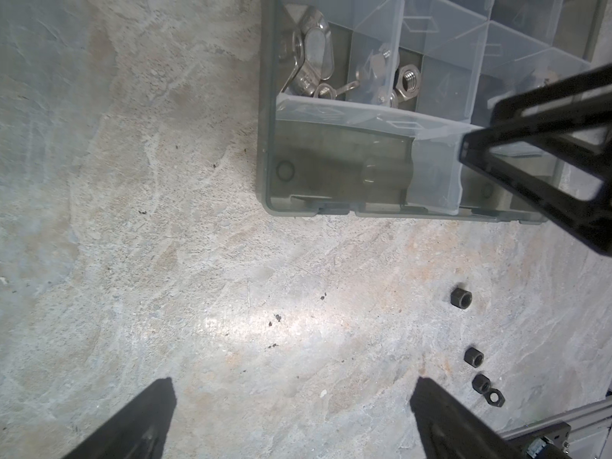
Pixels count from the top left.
Query: between the surface at x=333, y=262 and the surface at x=489, y=386 which is further from camera
Answer in a sentence.
Result: Of the surface at x=333, y=262 and the surface at x=489, y=386, the one sitting further away is the surface at x=489, y=386.
Query: Going by depth from the camera, is the surface at x=168, y=41 the nearer one relative to the surface at x=375, y=186?
Result: Yes
Query: What's the length of the vector from the surface at x=292, y=426 to the surface at x=333, y=262? Answer in a sentence.
Result: Taking depth into account, the surface at x=292, y=426 and the surface at x=333, y=262 are 0.164 m apart.
